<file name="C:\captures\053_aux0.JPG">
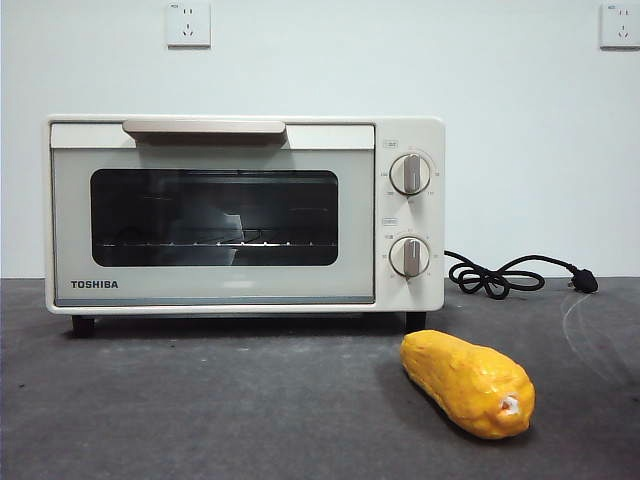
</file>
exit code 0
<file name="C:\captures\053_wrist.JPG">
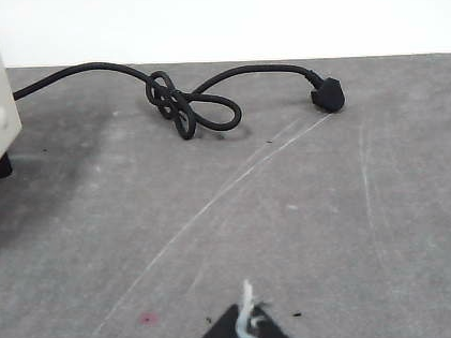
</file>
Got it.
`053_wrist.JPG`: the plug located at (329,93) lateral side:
Right
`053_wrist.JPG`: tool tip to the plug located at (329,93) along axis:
0.43 metres
